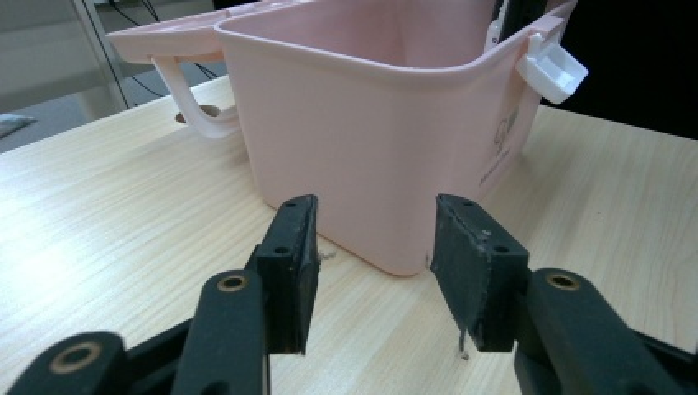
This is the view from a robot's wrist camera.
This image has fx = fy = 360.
In terms of distance to the camera, which is greater: the point at (532, 285) or the point at (458, 341)? Reply in plain English.
The point at (458, 341) sits farther back.
please estimate depth for the point at (364, 191)
I need it in meters. Reply in plain English.
Maybe 0.188 meters.
How far does the point at (283, 285) lie from the point of view of this shot, in meters? Reply in plain English.
0.074 meters, roughly.
